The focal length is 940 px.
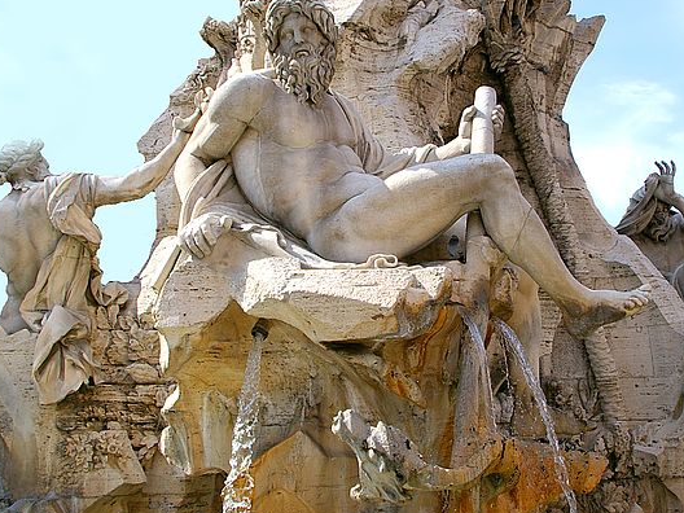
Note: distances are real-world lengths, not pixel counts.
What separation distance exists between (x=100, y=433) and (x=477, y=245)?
12.7 ft

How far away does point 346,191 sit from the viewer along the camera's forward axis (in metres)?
4.20

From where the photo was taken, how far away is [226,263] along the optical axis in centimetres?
411

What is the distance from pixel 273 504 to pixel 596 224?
447cm

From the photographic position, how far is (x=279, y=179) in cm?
425

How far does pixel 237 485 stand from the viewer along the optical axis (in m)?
4.18

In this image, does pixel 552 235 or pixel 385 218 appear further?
pixel 552 235

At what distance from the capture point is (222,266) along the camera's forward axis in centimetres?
411

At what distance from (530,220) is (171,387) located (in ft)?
11.9

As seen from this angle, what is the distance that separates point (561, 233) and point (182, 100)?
11.2ft

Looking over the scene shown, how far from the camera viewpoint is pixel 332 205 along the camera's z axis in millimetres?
4181

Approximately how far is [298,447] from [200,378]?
23.7 inches

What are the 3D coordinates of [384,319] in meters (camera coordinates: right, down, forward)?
(0.16, 0.24, 3.58)

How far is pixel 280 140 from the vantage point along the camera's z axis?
4.27 meters

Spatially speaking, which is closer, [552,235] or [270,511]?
[270,511]

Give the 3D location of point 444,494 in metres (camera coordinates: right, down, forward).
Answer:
(0.43, 1.00, 3.96)

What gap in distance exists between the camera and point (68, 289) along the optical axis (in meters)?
7.08

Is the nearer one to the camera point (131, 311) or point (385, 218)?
point (385, 218)

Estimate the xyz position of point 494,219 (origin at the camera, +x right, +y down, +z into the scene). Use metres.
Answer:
(0.66, -0.16, 4.08)

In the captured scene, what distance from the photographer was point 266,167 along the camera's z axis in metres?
4.26

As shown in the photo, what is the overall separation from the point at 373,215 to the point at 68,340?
3602 mm
